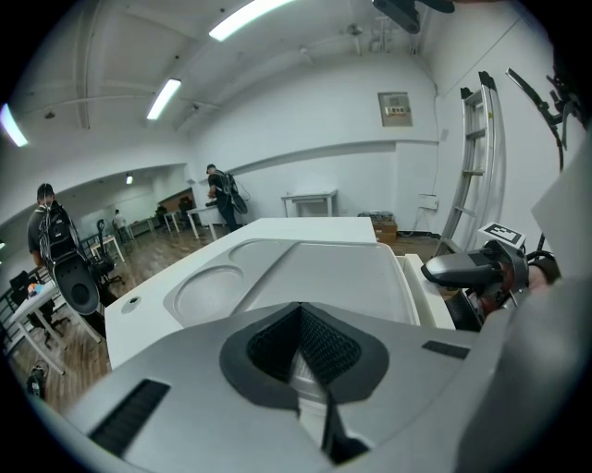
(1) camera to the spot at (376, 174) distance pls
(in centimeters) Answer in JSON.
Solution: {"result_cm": 200.2}
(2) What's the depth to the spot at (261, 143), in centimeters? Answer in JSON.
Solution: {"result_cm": 241.4}
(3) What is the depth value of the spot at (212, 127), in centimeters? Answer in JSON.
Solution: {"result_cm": 262.4}
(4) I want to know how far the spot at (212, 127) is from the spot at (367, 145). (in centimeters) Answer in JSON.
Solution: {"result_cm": 354.6}
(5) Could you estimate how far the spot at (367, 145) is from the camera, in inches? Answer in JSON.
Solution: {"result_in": 74.0}
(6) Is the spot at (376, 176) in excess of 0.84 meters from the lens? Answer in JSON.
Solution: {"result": true}
